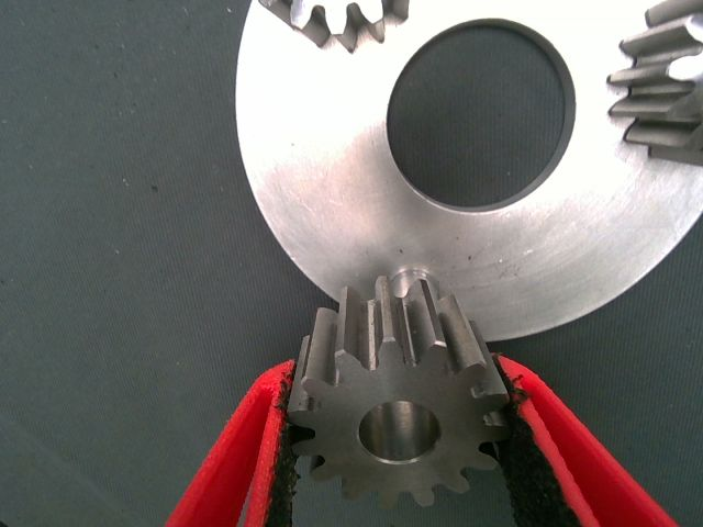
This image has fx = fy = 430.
Operator: Please tell me the depth of the shiny carrier disc at (320, 165) as seen from the camera.
A) 5.8 cm
B) 1.3 cm
C) 12.2 cm
D) 2.8 cm
Robot: C
Operator: As seen in the photo, which lies farther from the camera: the silver planetary gear at (397, 427) or point (632, 134)?
A) point (632, 134)
B) the silver planetary gear at (397, 427)
Robot: A
Operator: Could you work out the distance between point (36, 233) and the shiny carrier disc at (320, 165)?
A) 10.5 cm
B) 7.4 cm
Robot: A
Operator: How far is point (367, 315) from where the picture was taken?
A) 8.7 cm
B) 4.1 cm
C) 18.4 cm
Robot: A
Operator: Give me the depth of point (303, 170).
A) 12.3 cm
B) 8.2 cm
Robot: A
Operator: Estimate how far the silver planetary gear at (397, 427) lies from point (613, 291) in the physical scene.
A) 5.9 cm
B) 2.8 cm
C) 4.0 cm
D) 8.7 cm
Robot: D
